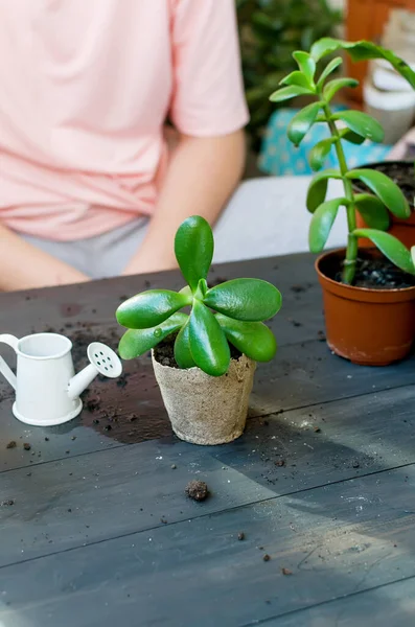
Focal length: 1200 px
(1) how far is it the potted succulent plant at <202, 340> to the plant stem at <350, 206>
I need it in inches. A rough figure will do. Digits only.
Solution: 8
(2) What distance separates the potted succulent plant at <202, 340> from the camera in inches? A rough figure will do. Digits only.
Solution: 28
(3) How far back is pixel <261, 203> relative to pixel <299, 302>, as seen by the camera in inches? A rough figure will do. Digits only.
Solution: 10
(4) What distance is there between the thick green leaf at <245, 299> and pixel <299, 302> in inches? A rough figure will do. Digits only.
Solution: 10
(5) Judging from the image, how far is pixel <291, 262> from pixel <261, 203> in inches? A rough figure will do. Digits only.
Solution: 8
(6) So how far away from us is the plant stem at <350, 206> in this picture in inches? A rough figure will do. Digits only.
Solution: 34
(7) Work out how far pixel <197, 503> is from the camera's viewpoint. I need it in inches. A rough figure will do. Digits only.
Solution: 28
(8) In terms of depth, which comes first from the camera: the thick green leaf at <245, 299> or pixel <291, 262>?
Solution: thick green leaf at <245, 299>
